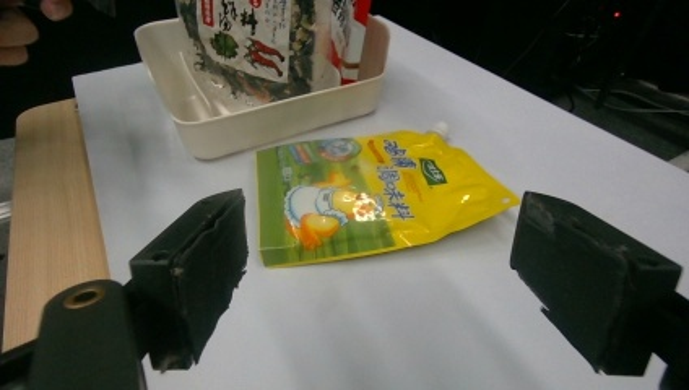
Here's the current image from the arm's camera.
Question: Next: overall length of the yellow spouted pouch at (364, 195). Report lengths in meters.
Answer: 0.198 m

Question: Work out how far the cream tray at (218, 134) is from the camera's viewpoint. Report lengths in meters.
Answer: 0.318 m

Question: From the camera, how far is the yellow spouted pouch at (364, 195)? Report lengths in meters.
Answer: 0.286 m

